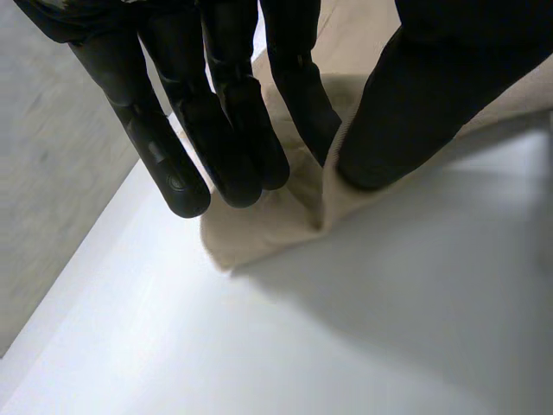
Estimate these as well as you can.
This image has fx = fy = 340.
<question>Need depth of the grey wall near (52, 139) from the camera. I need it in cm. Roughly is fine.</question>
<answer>About 45 centimetres from the camera.</answer>
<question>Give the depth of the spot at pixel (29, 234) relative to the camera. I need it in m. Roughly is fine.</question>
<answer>Roughly 0.45 metres.</answer>
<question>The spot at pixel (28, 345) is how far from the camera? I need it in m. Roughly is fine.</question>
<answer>Estimated at 0.39 metres.</answer>
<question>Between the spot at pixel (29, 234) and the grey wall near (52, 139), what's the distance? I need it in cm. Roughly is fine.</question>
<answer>About 13 centimetres apart.</answer>
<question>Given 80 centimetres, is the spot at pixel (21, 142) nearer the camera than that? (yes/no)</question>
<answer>Yes</answer>
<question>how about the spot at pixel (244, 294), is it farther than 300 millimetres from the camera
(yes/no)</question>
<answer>No</answer>
